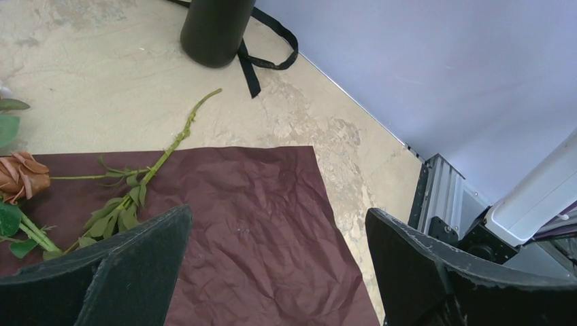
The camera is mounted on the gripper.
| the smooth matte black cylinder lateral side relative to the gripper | left |
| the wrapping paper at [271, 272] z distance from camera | 0.393 m |
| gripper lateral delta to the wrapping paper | 0.021 m left |
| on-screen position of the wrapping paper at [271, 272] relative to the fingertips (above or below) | below |
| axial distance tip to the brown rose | 0.081 m |
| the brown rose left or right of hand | left |
